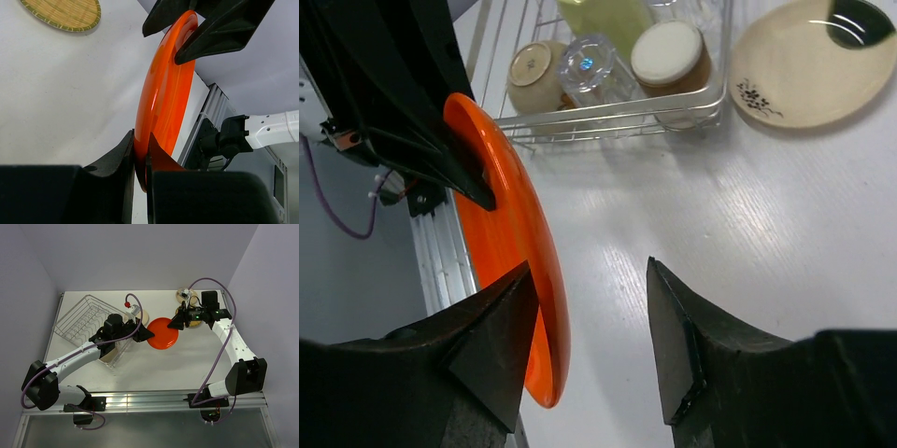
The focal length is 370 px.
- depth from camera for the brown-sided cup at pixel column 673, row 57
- 31.8cm
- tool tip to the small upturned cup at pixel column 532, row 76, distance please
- 34.1cm
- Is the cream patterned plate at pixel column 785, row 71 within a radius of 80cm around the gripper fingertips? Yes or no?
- yes
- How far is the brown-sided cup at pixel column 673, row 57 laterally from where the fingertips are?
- right 6.2cm
